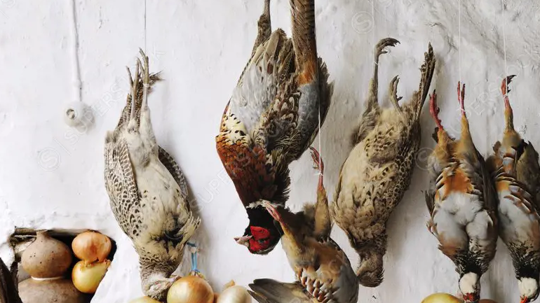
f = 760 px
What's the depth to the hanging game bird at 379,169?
1.27 m
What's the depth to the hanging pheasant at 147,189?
1.27 m
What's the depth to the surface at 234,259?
1.35 m
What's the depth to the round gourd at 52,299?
1.46 m
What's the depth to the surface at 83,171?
1.38 m
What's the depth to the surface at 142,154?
1.28 m
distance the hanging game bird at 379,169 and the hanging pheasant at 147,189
0.39 m
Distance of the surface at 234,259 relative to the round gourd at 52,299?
0.39 m
